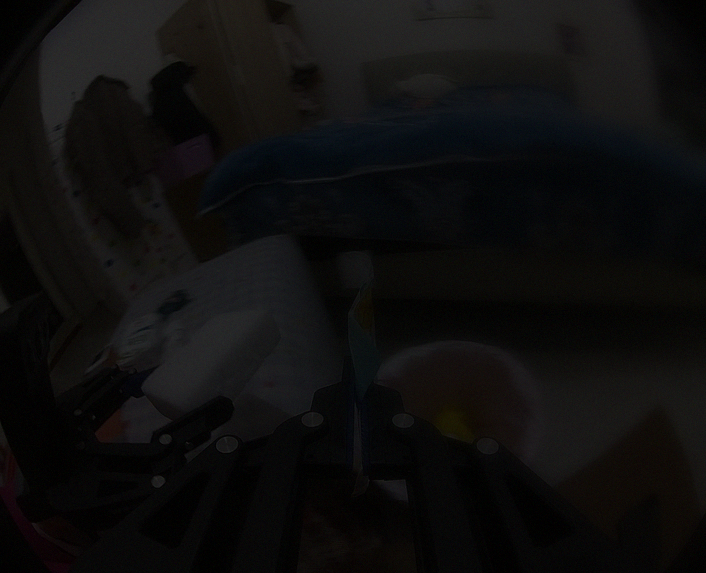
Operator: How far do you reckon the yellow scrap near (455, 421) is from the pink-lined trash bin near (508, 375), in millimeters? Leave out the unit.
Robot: 174
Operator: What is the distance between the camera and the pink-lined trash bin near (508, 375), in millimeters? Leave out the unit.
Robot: 362
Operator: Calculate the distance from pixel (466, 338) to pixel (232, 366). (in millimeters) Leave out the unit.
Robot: 727
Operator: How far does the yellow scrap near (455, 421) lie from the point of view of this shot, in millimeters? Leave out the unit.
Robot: 477
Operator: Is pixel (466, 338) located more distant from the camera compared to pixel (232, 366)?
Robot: yes
